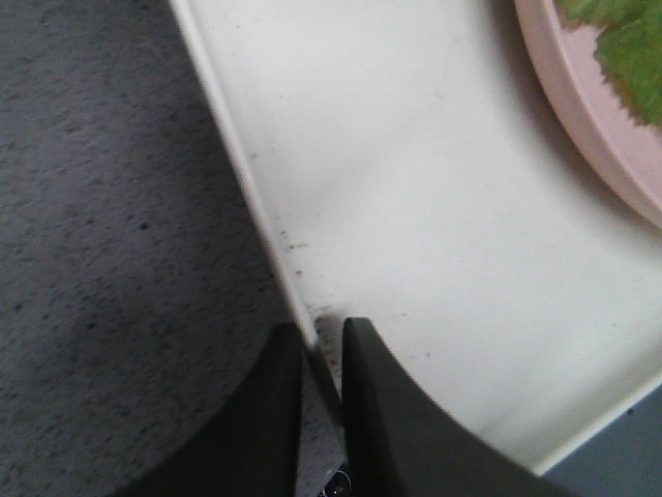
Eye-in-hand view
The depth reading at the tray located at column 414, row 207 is 0.14 metres.
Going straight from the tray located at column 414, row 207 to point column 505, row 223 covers 0.03 metres.
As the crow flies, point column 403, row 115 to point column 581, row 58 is 0.06 metres.
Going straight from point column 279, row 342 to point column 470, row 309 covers 0.07 metres.
